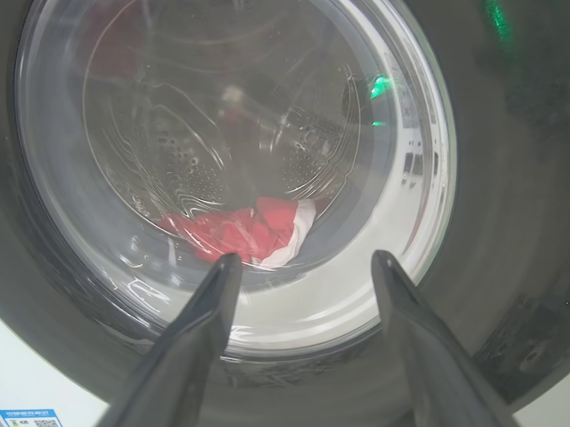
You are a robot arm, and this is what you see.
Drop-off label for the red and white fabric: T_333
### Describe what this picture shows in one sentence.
Two dark gripper fingers are in front of the round, dark-rimmed glass door of a washing machine, with a red and white piece of fabric visible inside.

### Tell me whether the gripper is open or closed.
The gripper is open.

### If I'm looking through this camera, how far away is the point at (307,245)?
about 0.392 meters

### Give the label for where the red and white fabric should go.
T_333

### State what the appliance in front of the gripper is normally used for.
It is normally used for washing clothes.

